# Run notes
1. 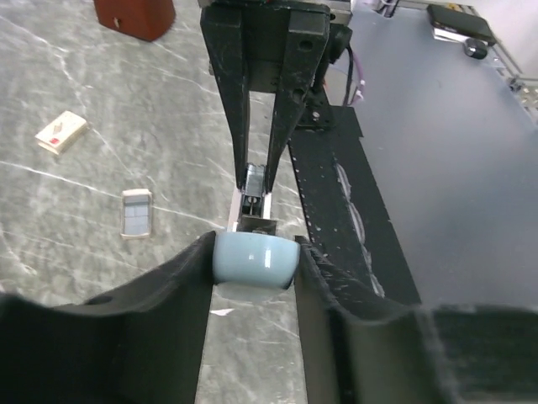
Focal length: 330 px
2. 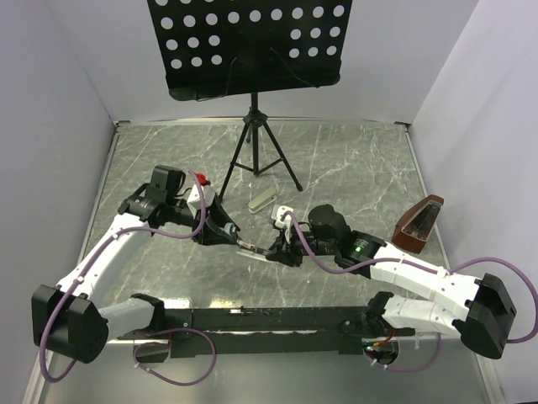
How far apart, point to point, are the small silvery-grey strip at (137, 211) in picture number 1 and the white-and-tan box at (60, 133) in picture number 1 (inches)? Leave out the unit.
5.8
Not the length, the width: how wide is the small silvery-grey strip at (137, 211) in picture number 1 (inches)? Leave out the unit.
1.3
